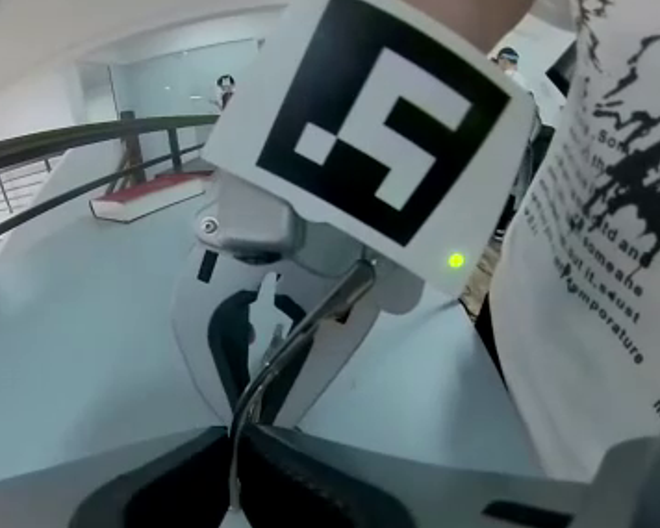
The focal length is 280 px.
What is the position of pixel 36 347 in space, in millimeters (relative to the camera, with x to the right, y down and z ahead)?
(-311, 88, 184)

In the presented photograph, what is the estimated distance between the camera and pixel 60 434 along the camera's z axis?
121 mm

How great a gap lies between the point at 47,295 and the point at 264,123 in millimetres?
423

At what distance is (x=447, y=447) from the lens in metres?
0.177

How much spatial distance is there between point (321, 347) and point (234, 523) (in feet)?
0.377

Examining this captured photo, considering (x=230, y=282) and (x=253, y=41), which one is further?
(x=253, y=41)

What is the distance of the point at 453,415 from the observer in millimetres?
202

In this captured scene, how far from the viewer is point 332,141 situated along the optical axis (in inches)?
3.87

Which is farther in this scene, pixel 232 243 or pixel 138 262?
pixel 138 262

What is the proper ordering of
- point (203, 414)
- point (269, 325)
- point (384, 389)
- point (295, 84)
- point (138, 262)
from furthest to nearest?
point (138, 262) → point (269, 325) → point (384, 389) → point (203, 414) → point (295, 84)

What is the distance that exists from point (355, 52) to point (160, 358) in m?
0.260

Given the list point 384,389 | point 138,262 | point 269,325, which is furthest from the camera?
point 138,262

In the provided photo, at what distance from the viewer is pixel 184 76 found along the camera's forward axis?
4.076m

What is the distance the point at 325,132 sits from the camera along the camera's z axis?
97 millimetres

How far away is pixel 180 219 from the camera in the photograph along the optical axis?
1.812 feet

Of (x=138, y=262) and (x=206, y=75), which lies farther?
(x=206, y=75)

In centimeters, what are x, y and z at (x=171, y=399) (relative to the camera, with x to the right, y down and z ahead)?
(-11.9, 10.8, 17.9)

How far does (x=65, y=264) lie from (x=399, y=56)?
553 millimetres

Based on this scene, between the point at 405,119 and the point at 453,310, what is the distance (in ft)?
0.898

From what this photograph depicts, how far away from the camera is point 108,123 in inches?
36.02

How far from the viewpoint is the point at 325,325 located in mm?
144

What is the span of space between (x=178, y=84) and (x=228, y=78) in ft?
6.694

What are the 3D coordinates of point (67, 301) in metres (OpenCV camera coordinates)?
(-0.343, 0.044, 0.262)
